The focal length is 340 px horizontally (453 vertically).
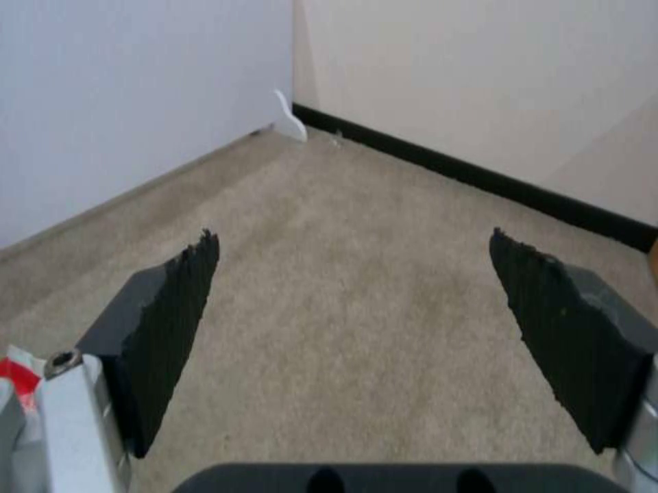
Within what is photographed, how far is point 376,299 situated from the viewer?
2.127ft

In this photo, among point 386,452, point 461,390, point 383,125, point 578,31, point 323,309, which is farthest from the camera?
point 383,125

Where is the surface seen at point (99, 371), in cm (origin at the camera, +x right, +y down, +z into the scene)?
(-4.8, 2.0, 6.9)

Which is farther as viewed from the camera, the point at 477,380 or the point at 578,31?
the point at 578,31

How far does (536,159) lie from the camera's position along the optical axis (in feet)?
3.007

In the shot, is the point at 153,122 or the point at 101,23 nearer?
the point at 101,23

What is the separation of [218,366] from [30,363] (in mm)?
226

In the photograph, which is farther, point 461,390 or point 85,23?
point 85,23

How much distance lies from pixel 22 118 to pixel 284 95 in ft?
2.520

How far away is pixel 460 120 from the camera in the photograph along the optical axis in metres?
0.985

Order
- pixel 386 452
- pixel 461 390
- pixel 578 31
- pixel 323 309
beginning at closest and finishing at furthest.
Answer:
pixel 386 452 < pixel 461 390 < pixel 323 309 < pixel 578 31

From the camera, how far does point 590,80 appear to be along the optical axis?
0.789 m

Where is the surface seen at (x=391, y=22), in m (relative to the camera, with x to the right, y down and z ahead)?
(0.181, -0.497, 0.984)

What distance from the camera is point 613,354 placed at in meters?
0.076

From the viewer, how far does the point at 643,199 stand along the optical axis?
0.825 metres

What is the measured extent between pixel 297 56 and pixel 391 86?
370mm

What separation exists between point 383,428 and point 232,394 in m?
0.219

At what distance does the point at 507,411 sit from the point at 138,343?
55.4cm

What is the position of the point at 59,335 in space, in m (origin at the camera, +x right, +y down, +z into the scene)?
(-0.427, 0.106, 0.526)

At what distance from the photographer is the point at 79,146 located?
682mm

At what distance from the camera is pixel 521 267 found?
0.108 meters

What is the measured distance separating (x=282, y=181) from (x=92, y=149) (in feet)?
1.448

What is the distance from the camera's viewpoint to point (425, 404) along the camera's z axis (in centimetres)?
50.0
